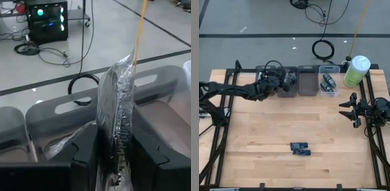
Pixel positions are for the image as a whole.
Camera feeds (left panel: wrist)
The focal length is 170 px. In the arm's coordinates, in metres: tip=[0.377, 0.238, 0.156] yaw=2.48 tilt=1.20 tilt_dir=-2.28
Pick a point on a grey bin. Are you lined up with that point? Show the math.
Grey bin: at (65, 127)
Where the gripper would land, going straight down: (109, 127)
Error right in the image ≈ -0.040 m
Error up in the image ≈ 0.104 m
Image right, in the arm's axes = (cos(yaw), sin(yaw)) = (cos(2.48), sin(2.48)) = (-0.789, 0.614)
Image up, in the arm's axes = (-sin(yaw), cos(yaw)) = (-0.614, -0.789)
Move = error right × image right + error up × image up = -0.040 × (-0.789, 0.614) + 0.104 × (-0.614, -0.789) = (-0.032, -0.107) m
Target = tip + move = (0.377, 0.238) + (-0.032, -0.107) = (0.345, 0.131) m
Distance to move = √((-0.032)² + (-0.107)²) = 0.112 m
Lined up (within 0.02 m)? 0.112 ≥ 0.02, so no
